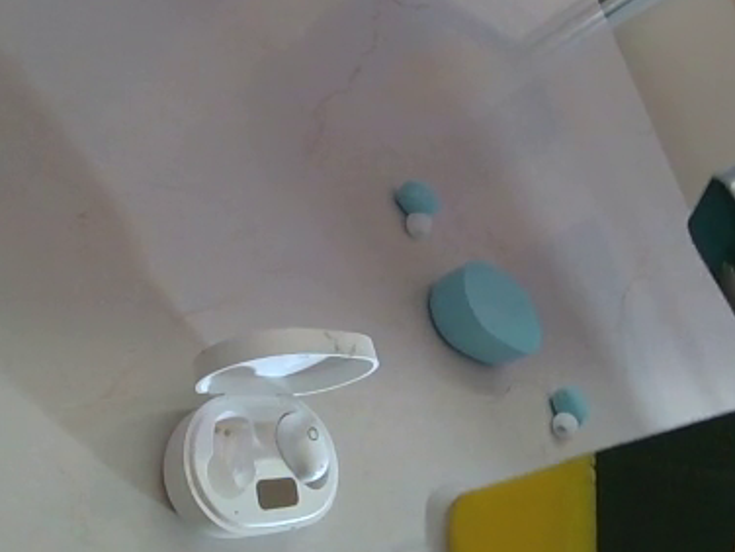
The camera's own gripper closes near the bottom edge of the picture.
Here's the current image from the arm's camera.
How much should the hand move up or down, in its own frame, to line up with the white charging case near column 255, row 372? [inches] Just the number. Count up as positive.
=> -2.3
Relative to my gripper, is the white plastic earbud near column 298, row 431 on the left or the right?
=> left
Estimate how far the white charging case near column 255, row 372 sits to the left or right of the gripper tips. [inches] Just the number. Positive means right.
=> -1.1
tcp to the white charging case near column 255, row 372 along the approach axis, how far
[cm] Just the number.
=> 11.6
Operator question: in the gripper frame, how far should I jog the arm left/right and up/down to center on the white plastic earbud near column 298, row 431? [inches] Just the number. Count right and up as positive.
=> [-0.6, -3.2]
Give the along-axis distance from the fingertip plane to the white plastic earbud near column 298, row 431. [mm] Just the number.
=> 118
